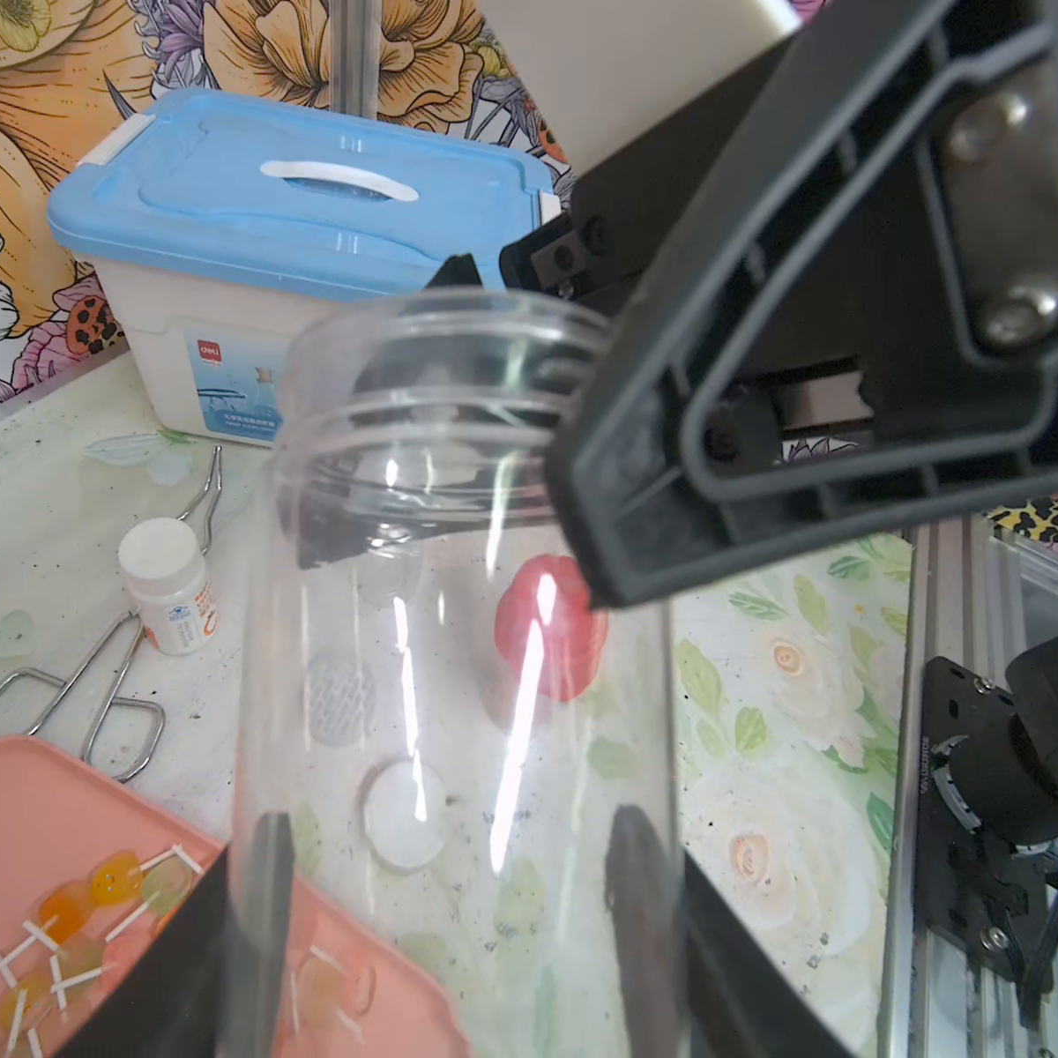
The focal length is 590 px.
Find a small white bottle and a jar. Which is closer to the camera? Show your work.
Small white bottle: pixel (165, 570), depth: about 33.5 cm
Jar: pixel (452, 853), depth: about 5.5 cm
Compare the depths: 5.5 < 33.5
Answer: jar
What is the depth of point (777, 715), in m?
0.424
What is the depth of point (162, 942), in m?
0.066
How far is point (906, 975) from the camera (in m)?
0.334
